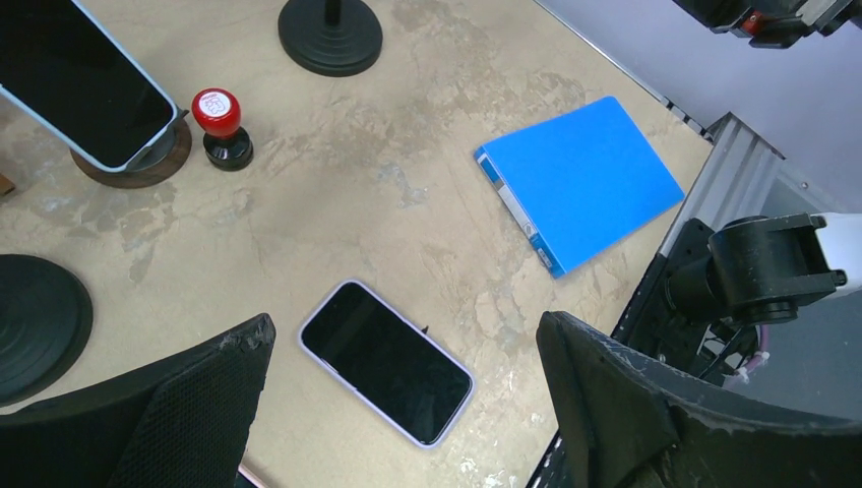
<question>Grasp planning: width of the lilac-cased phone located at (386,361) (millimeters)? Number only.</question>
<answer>76</answer>
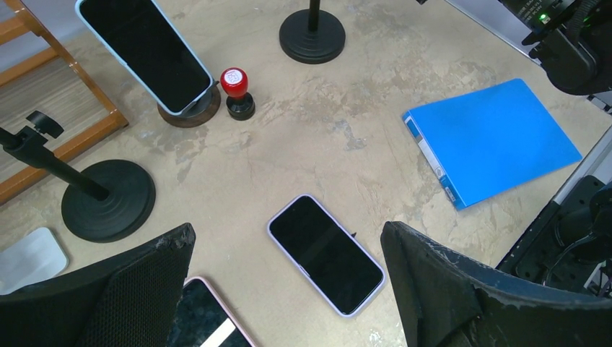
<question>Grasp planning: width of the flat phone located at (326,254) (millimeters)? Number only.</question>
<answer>76</answer>
